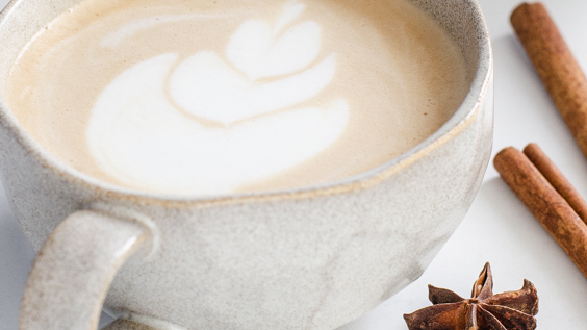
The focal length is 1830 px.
**Question:** Please report the distance between the lens and the star anise seen at (477,313). Tell me briefly.
**Answer:** 0.342 m from the camera.

**Question:** Say the depth of the ceramic mug seen at (223,234). Tell me briefly.
**Answer:** Close to 0.301 m.

**Question:** For the log: distance between the mug rim seen at (307,191) and the star anise seen at (477,313)? Tell me briefly.
**Answer:** Close to 0.060 m.

**Question:** Depth of the mug rim from the viewer? Tell me briefly.
**Answer:** Looks like 0.301 m.

**Question:** So how far is the ceramic mug seen at (223,234) from pixel (35,310)? Tell me briefly.
**Answer:** It's about 0.033 m.

**Question:** What depth does the camera see pixel (332,126) at? Tell me briefly.
**Answer:** Maybe 0.338 m.

